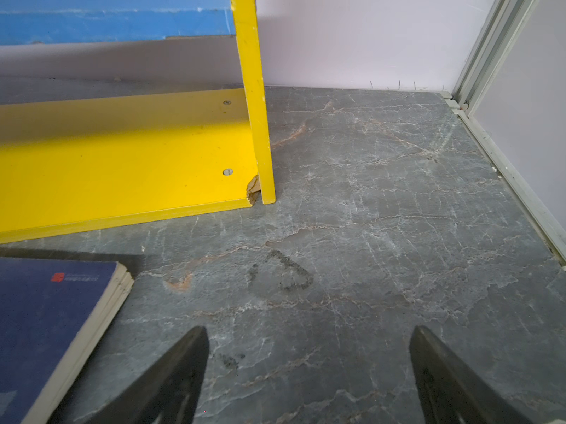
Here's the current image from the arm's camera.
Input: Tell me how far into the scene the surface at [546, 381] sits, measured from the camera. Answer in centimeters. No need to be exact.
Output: 13cm
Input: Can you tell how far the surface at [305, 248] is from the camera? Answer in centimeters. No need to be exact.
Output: 20cm
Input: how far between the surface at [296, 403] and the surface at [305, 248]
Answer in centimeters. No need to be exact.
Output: 10cm
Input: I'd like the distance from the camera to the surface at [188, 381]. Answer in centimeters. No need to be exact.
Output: 9cm
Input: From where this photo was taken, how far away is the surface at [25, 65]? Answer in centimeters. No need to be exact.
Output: 40cm
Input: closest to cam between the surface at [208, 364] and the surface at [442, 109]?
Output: the surface at [208, 364]
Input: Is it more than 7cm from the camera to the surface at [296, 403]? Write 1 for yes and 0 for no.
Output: 1
